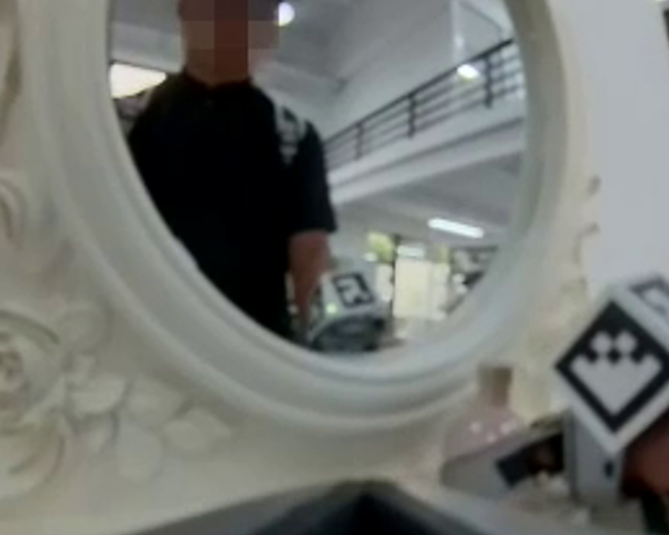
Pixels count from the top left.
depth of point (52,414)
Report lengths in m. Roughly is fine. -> 0.18
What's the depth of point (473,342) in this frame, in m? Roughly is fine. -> 0.33
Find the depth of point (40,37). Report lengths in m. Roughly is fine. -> 0.17
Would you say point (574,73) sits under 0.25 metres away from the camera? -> nope
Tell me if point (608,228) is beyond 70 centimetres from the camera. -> nope
